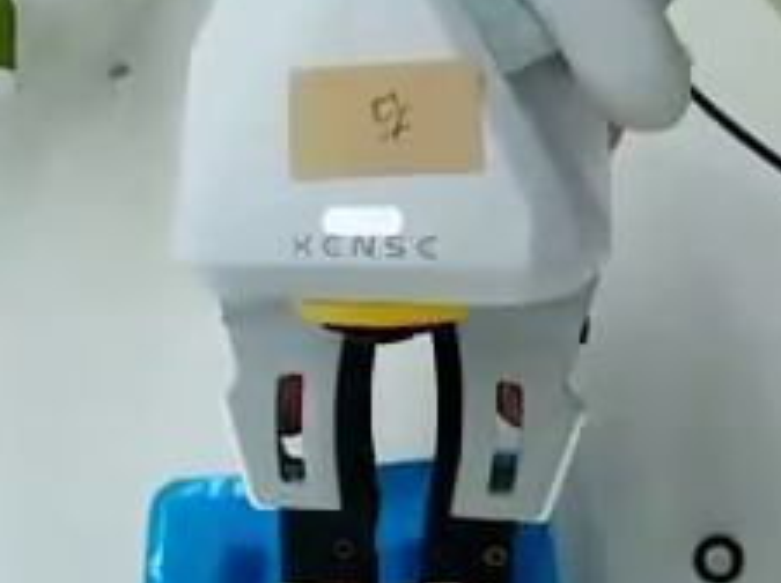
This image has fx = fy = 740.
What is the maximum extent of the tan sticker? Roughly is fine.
~25 millimetres
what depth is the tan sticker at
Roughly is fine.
~96 millimetres
